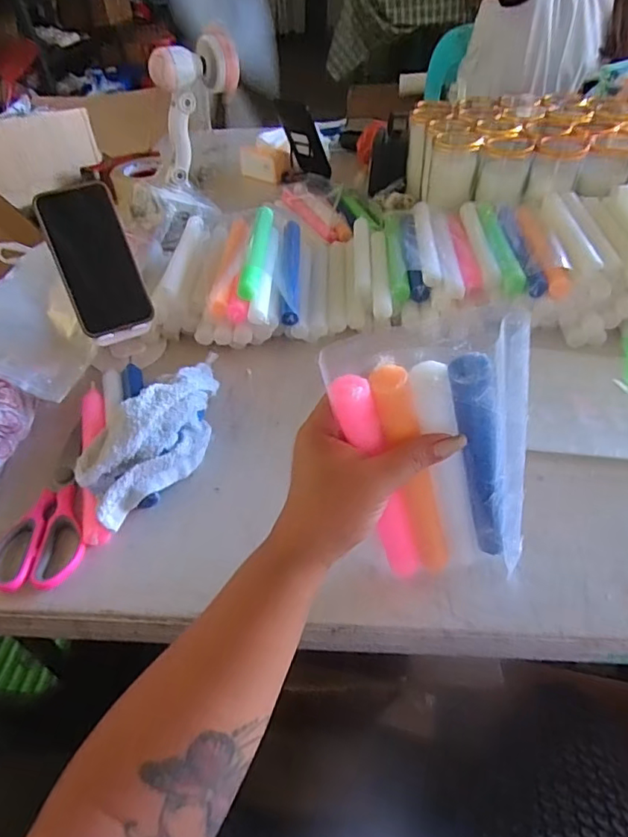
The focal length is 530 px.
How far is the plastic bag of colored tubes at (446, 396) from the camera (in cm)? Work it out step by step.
Endpoints: (427, 322), (427, 571)
Real span: about 16.5 cm
Apparent span = 571 - 322 = 249 px
Depth = focal length * real span / apparent span = 530 * 16.5 / 249 = 35.1 cm
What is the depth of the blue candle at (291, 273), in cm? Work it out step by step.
Endpoints: (290, 220), (290, 327)
Real span: about 13.6 cm
Apparent span = 327 - 220 = 107 px
Depth = focal length * real span / apparent span = 530 * 13.6 / 107 = 67.4 cm
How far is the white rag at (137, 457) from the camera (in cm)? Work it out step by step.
Endpoints: (79, 486), (217, 381)
Real span: about 17.0 cm
Apparent span = sqrt((217 - 79)^2 + (486 - 381)^2) = 173 px
Depth = focal length * real span / apparent span = 530 * 17.0 / 173 = 52.1 cm
